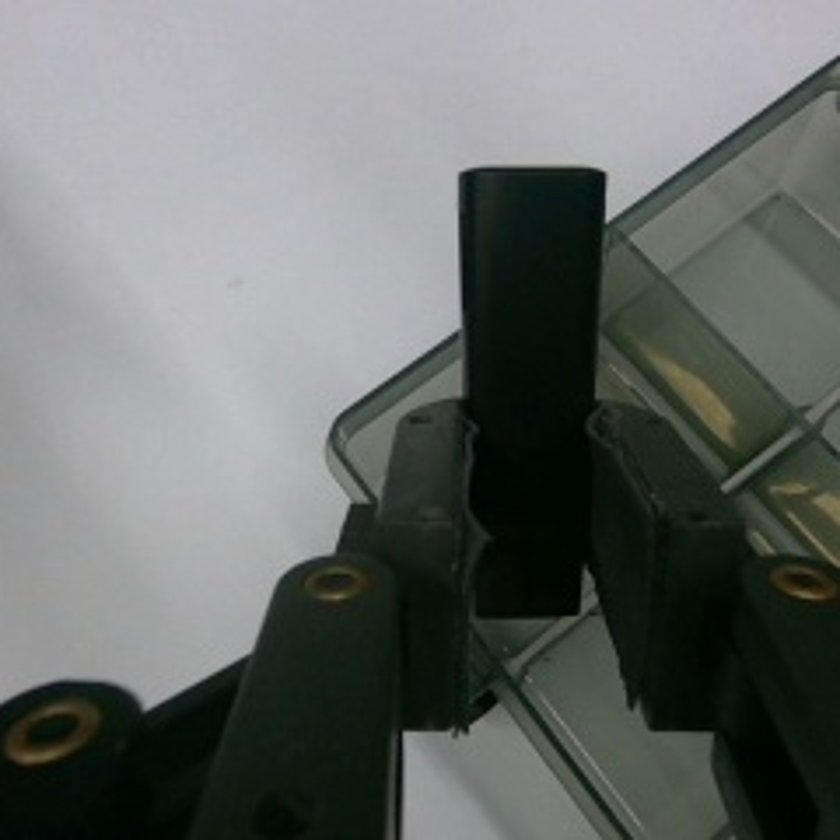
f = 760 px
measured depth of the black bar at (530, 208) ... 3.3 inches
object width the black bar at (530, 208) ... 0.6 inches
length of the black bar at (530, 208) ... 2.2 inches
